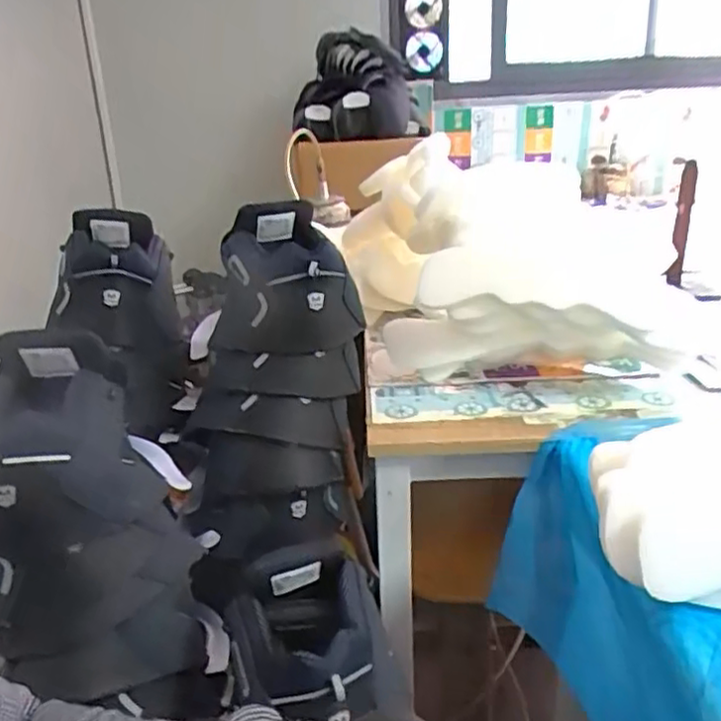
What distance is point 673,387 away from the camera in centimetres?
89.3

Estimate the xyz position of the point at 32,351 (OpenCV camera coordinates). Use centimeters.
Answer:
(-28.5, -0.8, 59.4)

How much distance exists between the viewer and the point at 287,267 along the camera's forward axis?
71.7 cm

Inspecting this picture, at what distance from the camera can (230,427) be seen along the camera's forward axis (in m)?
0.75

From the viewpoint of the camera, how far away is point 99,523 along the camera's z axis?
1.810 feet

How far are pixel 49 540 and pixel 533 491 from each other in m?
0.52

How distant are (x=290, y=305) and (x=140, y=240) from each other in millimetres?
217

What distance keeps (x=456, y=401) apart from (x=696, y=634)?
42.4 cm

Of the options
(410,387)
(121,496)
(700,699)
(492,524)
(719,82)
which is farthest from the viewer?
(719,82)

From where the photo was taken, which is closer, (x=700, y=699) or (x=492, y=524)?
(x=700, y=699)

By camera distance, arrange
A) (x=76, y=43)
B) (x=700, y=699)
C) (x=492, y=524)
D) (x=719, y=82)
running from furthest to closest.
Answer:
(x=719, y=82) > (x=76, y=43) > (x=492, y=524) > (x=700, y=699)

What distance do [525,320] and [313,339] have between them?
0.27m

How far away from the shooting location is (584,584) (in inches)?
28.02

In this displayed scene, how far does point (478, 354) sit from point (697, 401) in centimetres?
28.5

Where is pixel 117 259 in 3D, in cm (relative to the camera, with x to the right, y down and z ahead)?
(-25.8, -10.7, 72.7)

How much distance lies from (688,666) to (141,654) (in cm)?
43.9

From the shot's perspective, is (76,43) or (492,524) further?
(76,43)

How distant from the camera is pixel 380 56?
1.28 meters

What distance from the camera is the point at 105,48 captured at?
1.79m

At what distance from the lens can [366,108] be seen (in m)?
1.43

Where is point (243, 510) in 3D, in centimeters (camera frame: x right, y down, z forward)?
(-12.9, 16.5, 75.3)

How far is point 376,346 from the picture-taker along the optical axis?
103.3cm

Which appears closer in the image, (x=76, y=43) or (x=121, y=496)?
(x=121, y=496)
